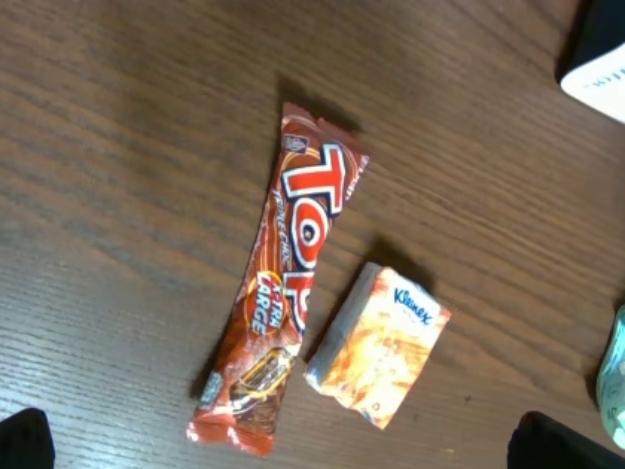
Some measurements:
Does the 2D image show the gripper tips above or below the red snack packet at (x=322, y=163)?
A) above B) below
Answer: B)
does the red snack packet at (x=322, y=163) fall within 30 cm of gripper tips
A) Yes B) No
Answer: A)
